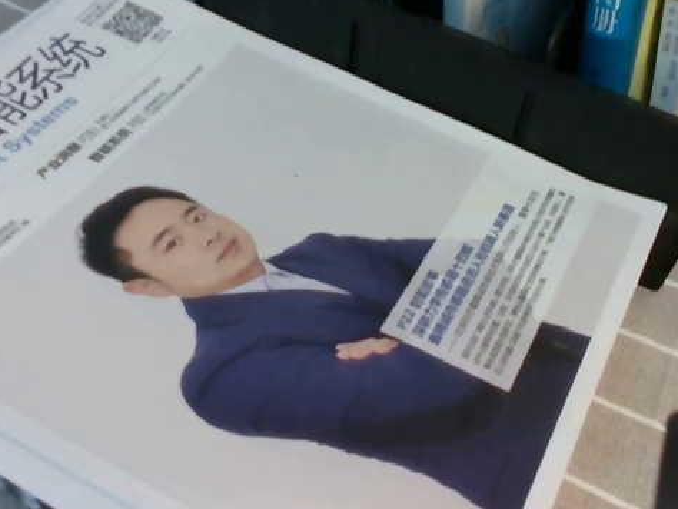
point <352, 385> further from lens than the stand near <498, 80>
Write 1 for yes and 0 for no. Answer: 0
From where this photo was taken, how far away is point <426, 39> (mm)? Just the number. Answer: 360
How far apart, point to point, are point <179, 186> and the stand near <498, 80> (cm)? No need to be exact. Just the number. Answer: 14
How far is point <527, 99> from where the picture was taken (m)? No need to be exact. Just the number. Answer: 0.35
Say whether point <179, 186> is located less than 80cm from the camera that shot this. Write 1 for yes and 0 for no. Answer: 1
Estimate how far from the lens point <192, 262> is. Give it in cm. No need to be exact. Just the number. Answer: 32
